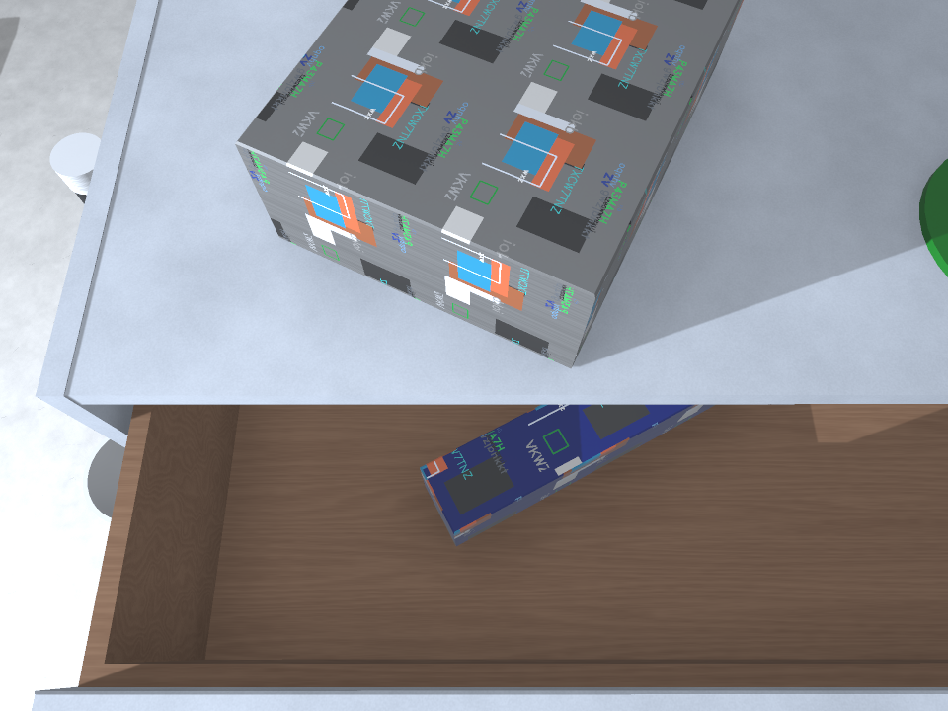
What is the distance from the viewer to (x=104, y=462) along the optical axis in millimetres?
466

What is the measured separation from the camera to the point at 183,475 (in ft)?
1.081

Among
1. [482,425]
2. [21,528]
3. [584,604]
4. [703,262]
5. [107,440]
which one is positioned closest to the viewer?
[703,262]

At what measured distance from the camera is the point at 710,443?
40.0 centimetres

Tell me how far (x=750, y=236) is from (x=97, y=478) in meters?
0.421

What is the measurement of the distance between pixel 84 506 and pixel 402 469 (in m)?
1.368

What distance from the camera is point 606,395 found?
0.854 ft

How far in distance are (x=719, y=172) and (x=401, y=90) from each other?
14.3cm

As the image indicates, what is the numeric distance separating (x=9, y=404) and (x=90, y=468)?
1375 millimetres

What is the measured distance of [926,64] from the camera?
32.2 cm

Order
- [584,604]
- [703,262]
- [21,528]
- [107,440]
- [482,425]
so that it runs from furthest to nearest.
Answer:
1. [21,528]
2. [107,440]
3. [482,425]
4. [584,604]
5. [703,262]

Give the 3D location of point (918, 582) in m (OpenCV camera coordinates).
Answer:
(0.236, 0.120, 0.370)

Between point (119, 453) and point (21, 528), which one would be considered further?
point (21, 528)

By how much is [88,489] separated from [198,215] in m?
0.249

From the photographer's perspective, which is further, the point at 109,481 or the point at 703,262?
the point at 109,481

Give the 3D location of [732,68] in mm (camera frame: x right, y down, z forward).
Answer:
(119, -132, 321)

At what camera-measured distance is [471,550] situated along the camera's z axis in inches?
14.83

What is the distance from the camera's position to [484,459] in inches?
13.79

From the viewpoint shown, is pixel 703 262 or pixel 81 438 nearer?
pixel 703 262

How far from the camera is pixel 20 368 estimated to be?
63.17 inches

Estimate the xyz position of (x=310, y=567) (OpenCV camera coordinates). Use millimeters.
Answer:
(-87, 113, 373)

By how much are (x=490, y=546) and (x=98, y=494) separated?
26.7 centimetres

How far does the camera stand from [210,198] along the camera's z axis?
0.964ft
